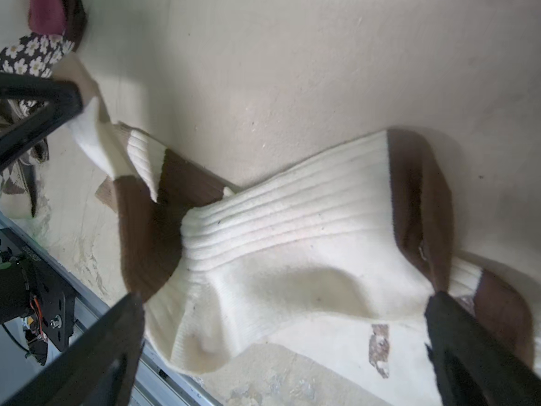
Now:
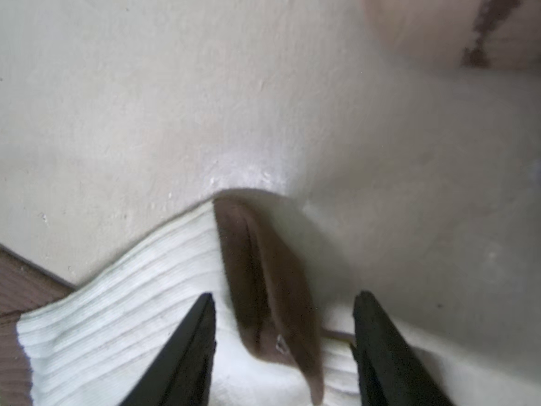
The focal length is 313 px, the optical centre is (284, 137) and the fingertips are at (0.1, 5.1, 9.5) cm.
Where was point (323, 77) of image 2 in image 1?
[402, 12]
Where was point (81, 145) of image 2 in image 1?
[232, 73]
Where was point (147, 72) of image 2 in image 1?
[285, 20]
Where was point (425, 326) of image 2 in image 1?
[469, 196]
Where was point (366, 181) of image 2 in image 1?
[428, 83]
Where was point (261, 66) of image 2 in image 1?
[361, 8]
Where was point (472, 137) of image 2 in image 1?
[505, 42]
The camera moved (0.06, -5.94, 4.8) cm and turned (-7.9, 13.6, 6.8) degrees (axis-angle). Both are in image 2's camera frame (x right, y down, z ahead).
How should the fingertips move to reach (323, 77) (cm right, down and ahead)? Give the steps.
In image 1: (402, 12)
Lens distortion: small, but non-square pixels can throw off triangulation
Estimated depth: about 9.1 cm
Right of the camera = (x - centre x) * depth / focal length = (323 - 284) * 9.1 / 313 = 1.1 cm
Down from the camera = (y - centre y) * depth / focal length = (77 - 137) * 9.1 / 313 = -1.7 cm
From the fingertips = (right, down, depth) - fingertips = (1.1, -1.7, 9.1) - (0.1, 5.1, 9.5) = (1.0, -6.8, -0.4) cm
Is that point where the fingertips would close? no
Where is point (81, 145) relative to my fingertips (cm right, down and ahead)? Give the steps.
In image 1: (232, 73)
Lens distortion: small
Corrected for the turn = (232, 73) rotated by (7.9, -13.6, -6.8) degrees = (136, 32)
Disparity in y = 32 - 145 = -113 px
Pixels from centre = 32 - 137 = -105 px
Depth = (focal length * move down - pixels from centre * move ahead) / disparity = (313 * (-5.94) - (-105) * 4.8) / (-113) = (-1859.22 - (-504)) / (-113) = -1355.22 / (-113) = 12.0 cm
Right of the camera = (x - centre x) * depth / focal length = (81 - 284) * 12.0 / 313 = -7.8 cm
Down from the camera = (y - centre y) * depth / focal length = (145 - 137) * 12.0 / 313 = 0.3 cm
From the fingertips = (right, down, depth) - fingertips = (-7.8, 0.3, 12.0) - (0.1, 5.1, 9.5) = (-7.9, -4.8, 2.5) cm
Is that point where the fingertips would close? no
